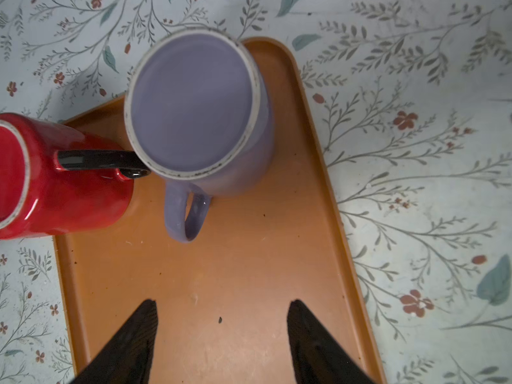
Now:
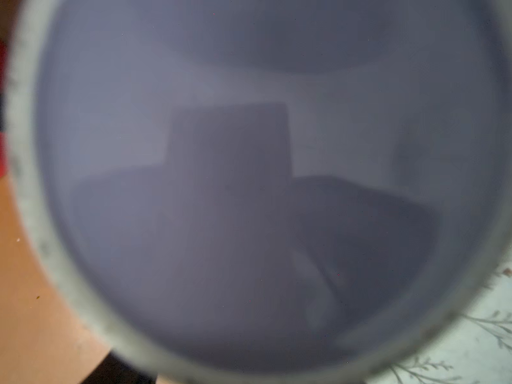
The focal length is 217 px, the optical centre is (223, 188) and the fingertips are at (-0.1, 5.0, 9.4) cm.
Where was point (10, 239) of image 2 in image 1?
[138, 244]
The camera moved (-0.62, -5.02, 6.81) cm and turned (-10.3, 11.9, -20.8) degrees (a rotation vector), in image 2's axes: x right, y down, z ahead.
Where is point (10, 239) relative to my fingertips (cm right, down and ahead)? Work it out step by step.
In image 1: (138, 244)
Lens distortion: small
With the camera's turn undone = (138, 244) rotated by (10.3, -11.9, 20.8) degrees = (74, 163)
Shift in y = 163 - 239 = -76 px
Pixels from centre = 163 - 188 = -25 px
Depth = (focal length * move down - pixels from centre * move ahead) / shift = (217 * (-5.02) - (-25) * 6.81) / (-76) = (-1089.34 - (-170.25)) / (-76) = -919.09 / (-76) = 12.1 cm
Right of the camera = (x - centre x) * depth / focal length = (10 - 223) * 12.1 / 217 = -11.9 cm
Down from the camera = (y - centre y) * depth / focal length = (239 - 188) * 12.1 / 217 = 2.8 cm
From the fingertips = (right, down, depth) - fingertips = (-11.9, 2.8, 12.1) - (-0.1, 5.0, 9.4) = (-11.8, -2.2, 2.7) cm
Between the fingers? no
